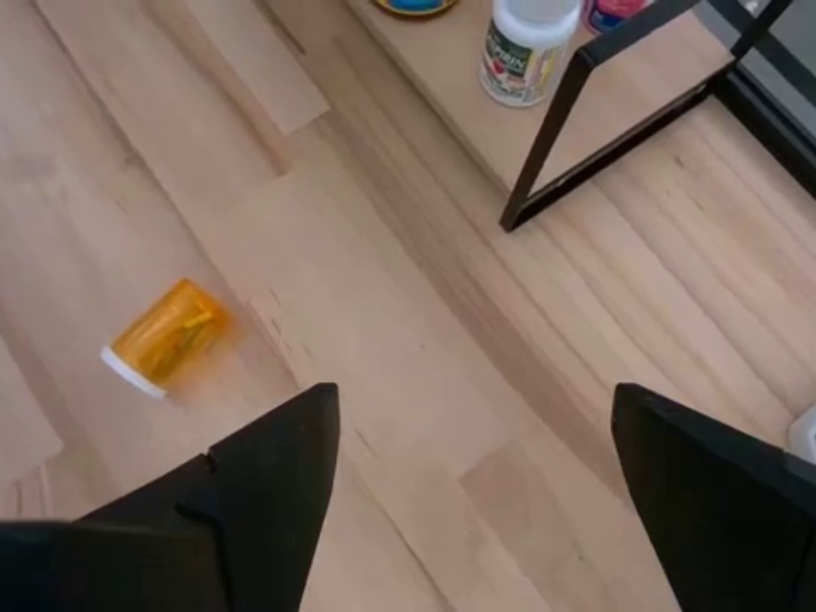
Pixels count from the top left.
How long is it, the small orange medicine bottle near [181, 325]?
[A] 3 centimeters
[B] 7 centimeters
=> B
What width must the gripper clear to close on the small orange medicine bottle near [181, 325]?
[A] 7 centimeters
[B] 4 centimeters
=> B
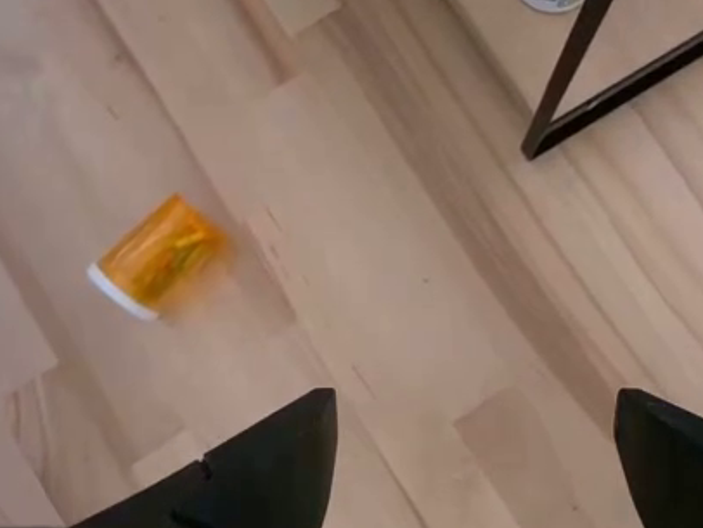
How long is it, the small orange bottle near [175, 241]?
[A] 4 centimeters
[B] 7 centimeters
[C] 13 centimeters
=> B
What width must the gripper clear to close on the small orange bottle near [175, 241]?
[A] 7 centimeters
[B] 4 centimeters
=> B
